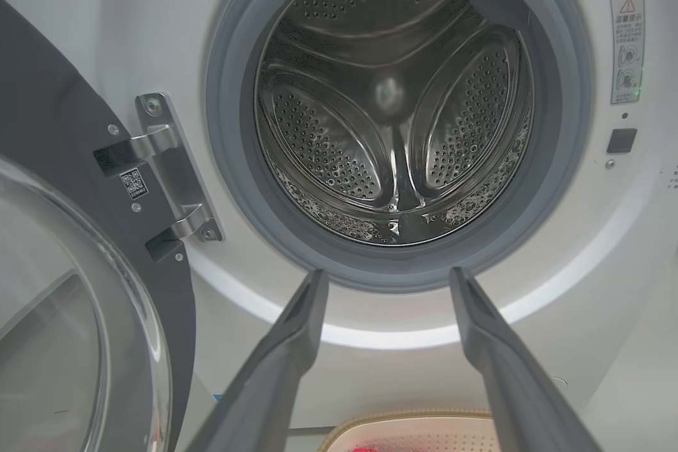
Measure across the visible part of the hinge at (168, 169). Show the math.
Physical size ~ 12.0 cm
Opposite edges: (140, 95), (194, 236)
Size in pixels = sqrt((194 - 140)**2 + (236 - 95)**2) = 151 px
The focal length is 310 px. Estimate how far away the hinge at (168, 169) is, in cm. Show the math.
Depth = focal length * physical size / size in pixels = 310 * 12.0 / 151 = 24.6 cm
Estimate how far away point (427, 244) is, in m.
0.37
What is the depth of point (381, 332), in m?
0.38
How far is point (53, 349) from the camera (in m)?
0.17
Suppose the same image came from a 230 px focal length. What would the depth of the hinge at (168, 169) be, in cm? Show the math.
Depth = focal length * physical size / size in pixels = 230 * 12.0 / 151 = 18.3 cm
